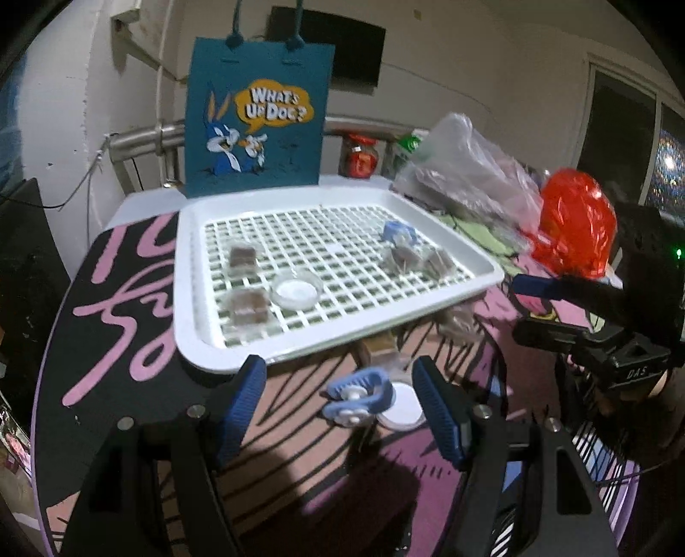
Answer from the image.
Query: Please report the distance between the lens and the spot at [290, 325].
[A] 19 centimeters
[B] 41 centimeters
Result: [A] 19 centimeters
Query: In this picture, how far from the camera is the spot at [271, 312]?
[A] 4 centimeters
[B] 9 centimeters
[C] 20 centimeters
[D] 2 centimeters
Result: [C] 20 centimeters
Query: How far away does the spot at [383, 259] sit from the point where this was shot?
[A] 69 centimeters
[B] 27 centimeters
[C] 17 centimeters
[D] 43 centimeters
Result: [B] 27 centimeters
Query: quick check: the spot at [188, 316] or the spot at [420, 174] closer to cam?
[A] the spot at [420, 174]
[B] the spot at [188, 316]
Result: [B] the spot at [188, 316]
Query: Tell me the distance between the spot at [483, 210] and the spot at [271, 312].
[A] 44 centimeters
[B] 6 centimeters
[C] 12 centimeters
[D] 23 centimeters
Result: [A] 44 centimeters
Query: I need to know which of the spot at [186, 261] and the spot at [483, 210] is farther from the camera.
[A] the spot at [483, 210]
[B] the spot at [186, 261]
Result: [A] the spot at [483, 210]
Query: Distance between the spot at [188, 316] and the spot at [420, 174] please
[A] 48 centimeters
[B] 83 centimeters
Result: [A] 48 centimeters
